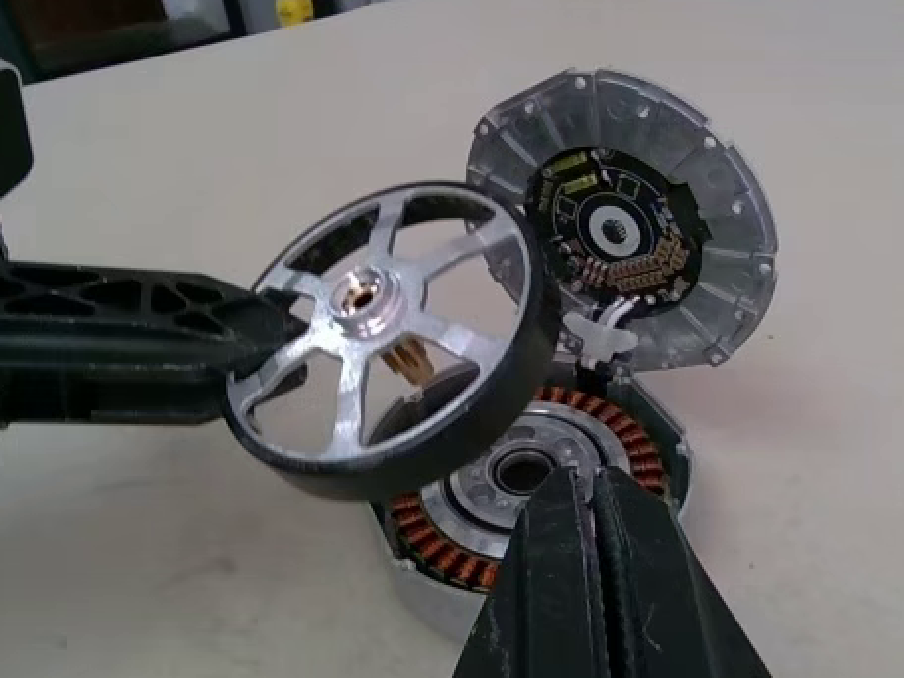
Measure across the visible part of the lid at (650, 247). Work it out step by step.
Physical size ≈ 8.8 cm
Edges: (553, 78), (717, 363)
Size in pixels = √((717 - 553)² + (363 - 78)²) = 329 px
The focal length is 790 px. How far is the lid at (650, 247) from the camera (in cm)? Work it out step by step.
Depth = focal length × physical size / size in pixels = 790 × 8.8 / 329 = 21.1 cm
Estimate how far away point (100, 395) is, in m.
0.18
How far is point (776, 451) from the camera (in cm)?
25.1
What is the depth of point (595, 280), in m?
0.23
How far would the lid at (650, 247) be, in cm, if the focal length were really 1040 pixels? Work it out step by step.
Depth = focal length × physical size / size in pixels = 1040 × 8.8 / 329 = 27.8 cm
